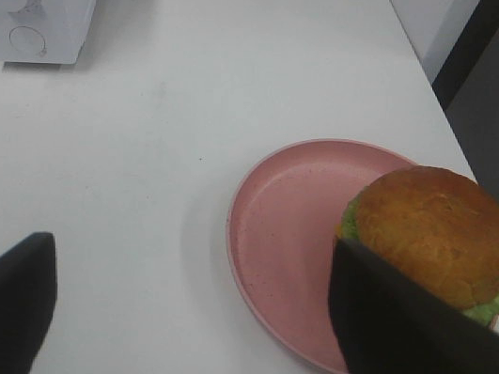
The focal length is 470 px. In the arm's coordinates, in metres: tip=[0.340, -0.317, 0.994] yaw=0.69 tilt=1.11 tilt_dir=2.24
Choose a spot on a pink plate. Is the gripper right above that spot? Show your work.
Pink plate: at (291, 229)
Where the gripper would land: below the image
Offset right in the image ≈ 0.096 m
Offset up in the image ≈ 0.158 m
Image right, in the arm's axes = (cos(yaw), sin(yaw)) = (cos(0.69), sin(0.69)) = (0.771, 0.637)
Image up, in the arm's axes = (-sin(yaw), cos(yaw)) = (-0.637, 0.771)
Move = offset right × image right + offset up × image up = 0.096 × (0.771, 0.637) + 0.158 × (-0.637, 0.771) = (-0.027, 0.183) m
New position = tip + move = (0.340, -0.317) + (-0.027, 0.183) = (0.313, -0.134) m
Length of the move = √((-0.027)² + 0.183²) = 0.185 m
Lined up (within 0.02 m)? 0.185 ≥ 0.02, so no
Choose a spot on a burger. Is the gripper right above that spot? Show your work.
Burger: at (428, 224)
Where the gripper would land: below the image
Offset right in the image ≈ 0.157 m
Offset up in the image ≈ 0.107 m
Image right, in the arm's axes = (cos(yaw), sin(yaw)) = (cos(0.69), sin(0.69)) = (0.771, 0.637)
Image up, in the arm's axes = (-sin(yaw), cos(yaw)) = (-0.637, 0.771)
Move = offset right × image right + offset up × image up = 0.157 × (0.771, 0.637) + 0.107 × (-0.637, 0.771) = (0.053, 0.183) m
New position = tip + move = (0.340, -0.317) + (0.053, 0.183) = (0.393, -0.134) m
Length of the move = √(0.053² + 0.183²) = 0.191 m
Lined up (within 0.02 m)? 0.191 ≥ 0.02, so no
